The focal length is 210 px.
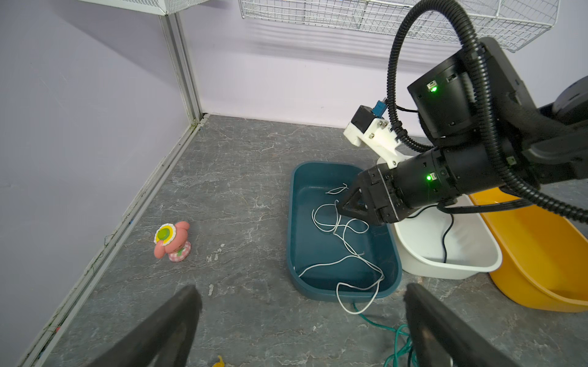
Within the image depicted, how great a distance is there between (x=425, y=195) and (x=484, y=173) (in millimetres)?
53

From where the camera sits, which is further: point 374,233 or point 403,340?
point 374,233

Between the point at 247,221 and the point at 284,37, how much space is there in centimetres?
45.1

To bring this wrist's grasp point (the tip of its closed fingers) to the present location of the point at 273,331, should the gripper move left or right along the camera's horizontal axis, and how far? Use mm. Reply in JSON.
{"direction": "left", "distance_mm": 33}

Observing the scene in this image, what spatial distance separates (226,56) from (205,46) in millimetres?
59

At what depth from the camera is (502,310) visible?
1.071ft

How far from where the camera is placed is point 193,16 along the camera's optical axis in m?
0.52

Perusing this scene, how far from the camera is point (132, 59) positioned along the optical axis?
41.9cm

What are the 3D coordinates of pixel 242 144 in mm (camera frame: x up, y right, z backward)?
(91, -150, -559)

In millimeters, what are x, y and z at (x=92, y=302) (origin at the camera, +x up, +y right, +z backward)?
(-160, -289, -291)

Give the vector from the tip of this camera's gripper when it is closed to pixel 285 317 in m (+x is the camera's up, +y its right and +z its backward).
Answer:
(-0.132, -0.017, -0.202)

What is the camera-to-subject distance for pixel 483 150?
0.606ft

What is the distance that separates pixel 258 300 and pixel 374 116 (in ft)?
0.96

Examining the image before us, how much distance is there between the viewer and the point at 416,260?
12.21 inches

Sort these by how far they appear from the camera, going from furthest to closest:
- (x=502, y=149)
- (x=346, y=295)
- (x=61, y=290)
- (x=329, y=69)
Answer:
(x=329, y=69) → (x=61, y=290) → (x=346, y=295) → (x=502, y=149)

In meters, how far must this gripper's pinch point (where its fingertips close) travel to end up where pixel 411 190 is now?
0.19

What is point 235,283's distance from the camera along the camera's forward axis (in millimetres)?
322

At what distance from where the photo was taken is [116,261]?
0.33 meters

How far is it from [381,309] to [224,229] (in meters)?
0.29

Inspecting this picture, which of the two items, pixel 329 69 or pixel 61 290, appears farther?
pixel 329 69

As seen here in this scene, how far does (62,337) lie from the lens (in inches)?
10.39

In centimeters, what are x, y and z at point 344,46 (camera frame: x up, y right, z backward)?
(33.2, 12.4, -54.7)

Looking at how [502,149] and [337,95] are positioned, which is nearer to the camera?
[502,149]

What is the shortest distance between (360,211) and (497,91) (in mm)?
179

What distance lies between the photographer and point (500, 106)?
0.17 meters

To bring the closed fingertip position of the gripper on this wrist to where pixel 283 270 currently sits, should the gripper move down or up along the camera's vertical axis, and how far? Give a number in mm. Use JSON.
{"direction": "down", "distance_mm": 88}

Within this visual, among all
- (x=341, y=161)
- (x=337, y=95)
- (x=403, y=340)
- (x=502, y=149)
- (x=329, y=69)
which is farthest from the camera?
(x=337, y=95)
